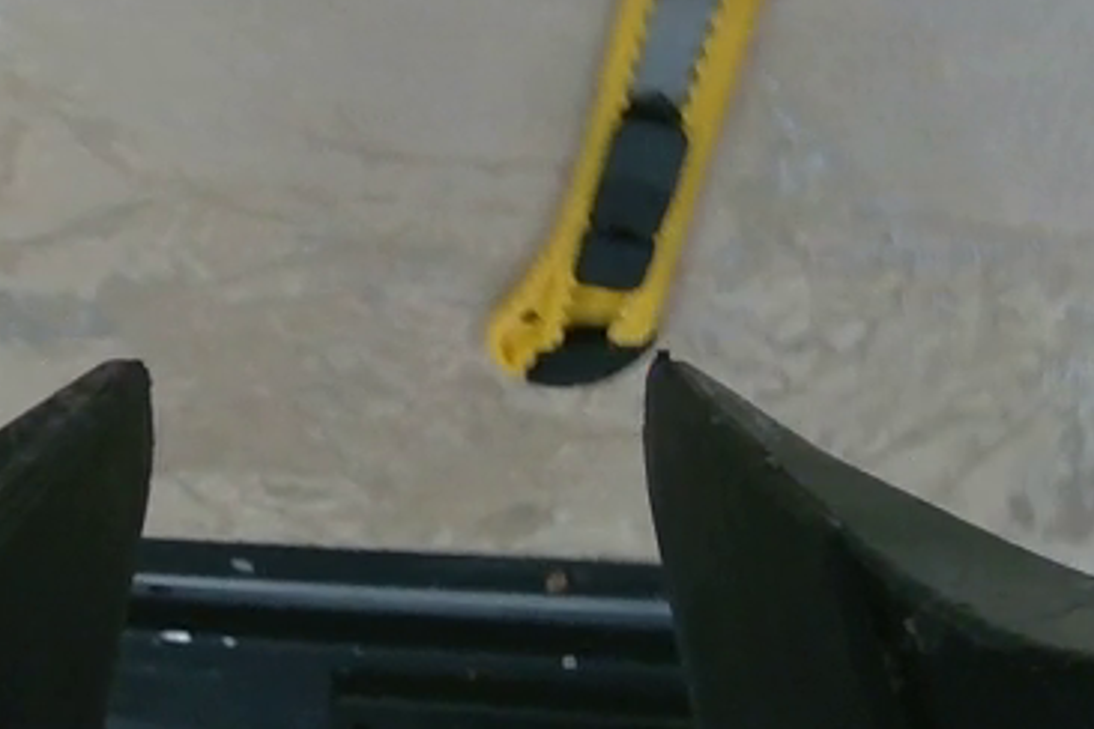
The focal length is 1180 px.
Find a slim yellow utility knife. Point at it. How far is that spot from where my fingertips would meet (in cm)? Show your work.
Where the fingertips would meet: at (395, 380), depth ≈ 14.9 cm
Slim yellow utility knife: at (578, 318), depth ≈ 24.1 cm
Ahead = object depth − fingertip depth = 24.1 − 14.9 = 9.2 cm
Right of the fingertips ≈ 3.7 cm
Down from the fingertips ≈ -0.2 cm
Distance = √(ahead² + right² + down²) = √(9.2² + 3.7² + (-0.2)²) = 9.9 cm
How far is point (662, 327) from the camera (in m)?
0.250
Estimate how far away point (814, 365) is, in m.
0.249
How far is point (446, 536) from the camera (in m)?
0.304
